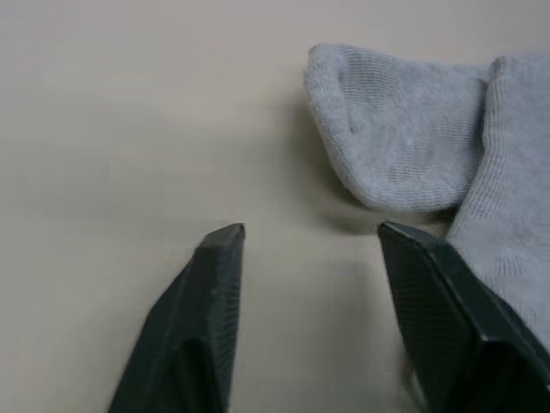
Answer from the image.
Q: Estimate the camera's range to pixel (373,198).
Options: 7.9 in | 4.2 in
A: 4.2 in
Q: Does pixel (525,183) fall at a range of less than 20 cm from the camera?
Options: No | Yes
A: Yes
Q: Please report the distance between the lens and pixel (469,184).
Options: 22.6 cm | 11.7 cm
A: 11.7 cm
